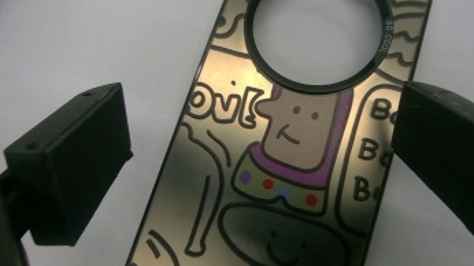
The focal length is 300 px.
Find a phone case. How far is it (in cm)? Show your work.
Position in the image: (270, 184)
Edges: (189, 93), (389, 147)
Size in pixels = sqrt((389 - 189)^2 + (147 - 93)^2) = 207 px
Real size ≈ 7.6 cm
Depth = focal length * real size / size in pixels = 300 * 7.6 / 207 = 11.0 cm
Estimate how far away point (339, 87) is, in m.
0.109
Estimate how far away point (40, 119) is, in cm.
13.8
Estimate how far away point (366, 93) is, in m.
0.108
